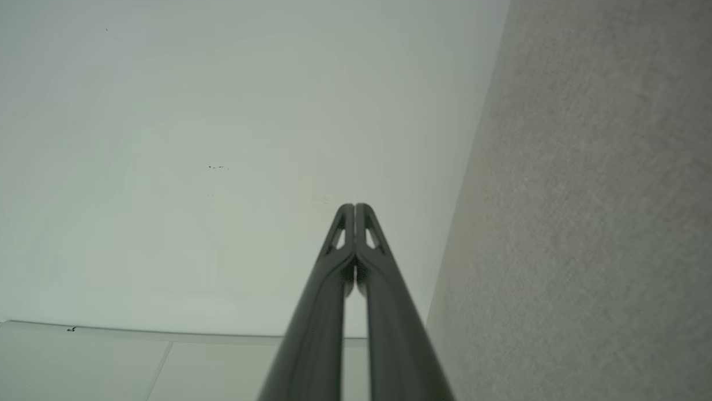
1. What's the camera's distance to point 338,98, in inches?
21.5 inches
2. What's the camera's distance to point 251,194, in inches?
27.1 inches
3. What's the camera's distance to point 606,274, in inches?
6.3 inches
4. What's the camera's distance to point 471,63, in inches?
19.7 inches
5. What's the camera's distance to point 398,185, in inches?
26.0 inches
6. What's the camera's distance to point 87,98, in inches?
22.0 inches
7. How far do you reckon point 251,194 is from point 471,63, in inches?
21.7 inches
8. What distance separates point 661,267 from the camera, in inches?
5.1 inches
